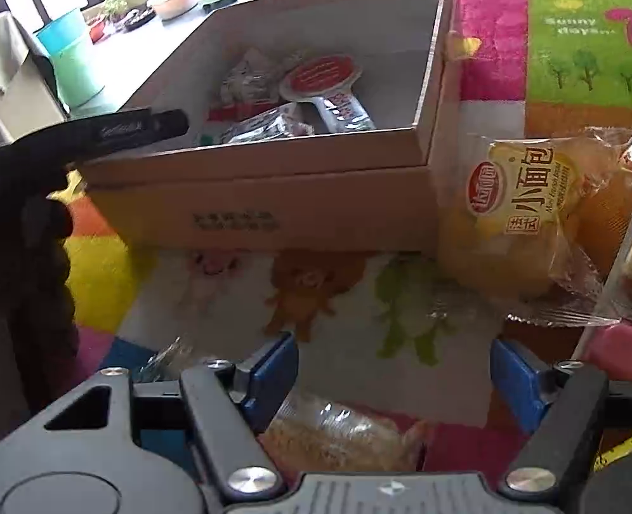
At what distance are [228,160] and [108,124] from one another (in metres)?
0.076

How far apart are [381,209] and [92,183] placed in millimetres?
155

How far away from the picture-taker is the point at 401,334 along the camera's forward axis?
18.5 cm

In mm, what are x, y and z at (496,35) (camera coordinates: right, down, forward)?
(133, -168, 312)

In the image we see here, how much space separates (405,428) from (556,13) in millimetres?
336

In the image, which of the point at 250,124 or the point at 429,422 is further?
the point at 250,124

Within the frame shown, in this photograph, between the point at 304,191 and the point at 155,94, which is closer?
the point at 304,191

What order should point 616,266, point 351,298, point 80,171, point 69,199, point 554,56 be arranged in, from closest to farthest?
1. point 616,266
2. point 351,298
3. point 80,171
4. point 554,56
5. point 69,199

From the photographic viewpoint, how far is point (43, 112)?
4.383 feet

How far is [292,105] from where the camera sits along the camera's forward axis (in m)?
0.291

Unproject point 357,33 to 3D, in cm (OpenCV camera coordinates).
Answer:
(2.7, -16.2, 31.9)

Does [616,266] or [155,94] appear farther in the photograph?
[155,94]

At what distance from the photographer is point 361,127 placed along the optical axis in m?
0.260

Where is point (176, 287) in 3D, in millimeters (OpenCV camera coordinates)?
(-73, 16, 240)

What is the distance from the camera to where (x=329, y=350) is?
19.1 cm

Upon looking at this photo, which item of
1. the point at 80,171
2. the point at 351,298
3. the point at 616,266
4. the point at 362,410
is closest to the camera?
the point at 616,266

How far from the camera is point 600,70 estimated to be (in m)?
0.248

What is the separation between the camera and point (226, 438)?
0.071m

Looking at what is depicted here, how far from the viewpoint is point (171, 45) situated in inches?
84.48

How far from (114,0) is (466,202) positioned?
3595 mm

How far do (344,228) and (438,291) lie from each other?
47mm

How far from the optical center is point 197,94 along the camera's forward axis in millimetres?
332

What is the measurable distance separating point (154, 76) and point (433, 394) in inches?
10.44
